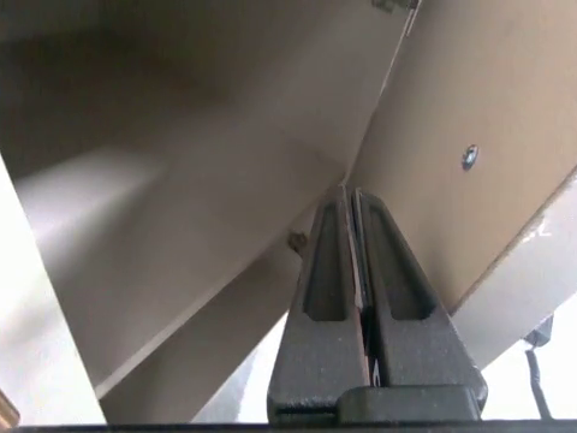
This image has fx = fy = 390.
> What is the depth value of pixel (167, 126)?
[A] 831 mm
[B] 491 mm
B
> What is the Euclidean distance between pixel (54, 120) and pixel (302, 187)?
[A] 138 mm
[B] 566 mm
[C] 68 mm
[D] 280 mm
D
> What distance is pixel (161, 21) from the camera at?
[A] 274 mm
[B] 575 mm
B
> please estimate depth for pixel (54, 120)
[A] 116 mm
[B] 227 mm
[C] 447 mm
C
> From where the camera is, is pixel (302, 187) the more distant one compared to pixel (118, 319)?
[A] Yes
[B] No
A
> I want to know how far pixel (81, 83) is from the camera.
[A] 840 mm
[B] 1376 mm
[C] 513 mm
[D] 313 mm
C
